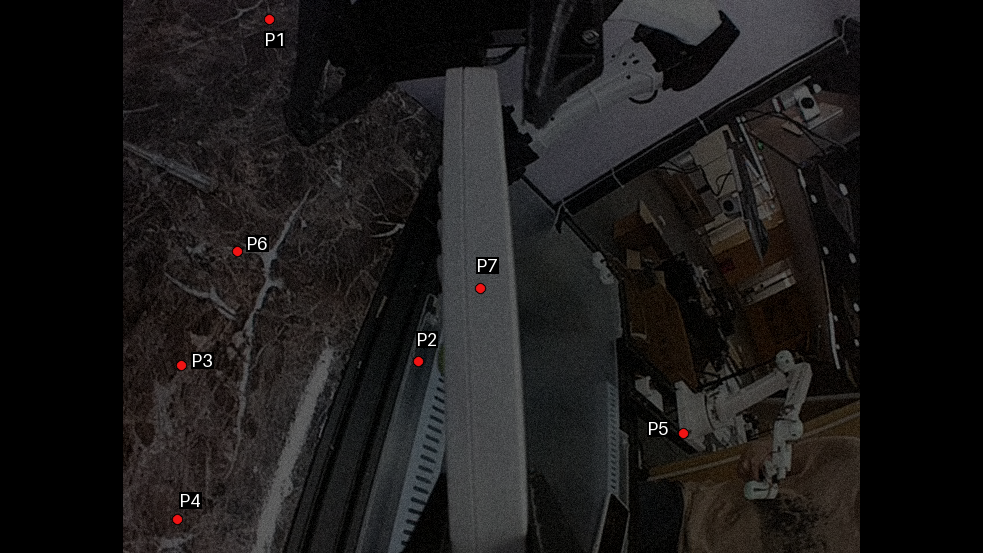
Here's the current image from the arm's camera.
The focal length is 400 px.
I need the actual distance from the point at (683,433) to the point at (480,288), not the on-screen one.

approx. 0.912 metres

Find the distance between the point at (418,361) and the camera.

approx. 0.399 metres

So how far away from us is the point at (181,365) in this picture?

approx. 0.230 metres

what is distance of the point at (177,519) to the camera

approx. 0.178 metres

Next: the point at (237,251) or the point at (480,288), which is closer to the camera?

the point at (480,288)

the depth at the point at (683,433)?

approx. 0.780 metres

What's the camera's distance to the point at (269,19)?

approx. 0.434 metres

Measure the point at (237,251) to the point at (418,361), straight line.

approx. 0.209 metres

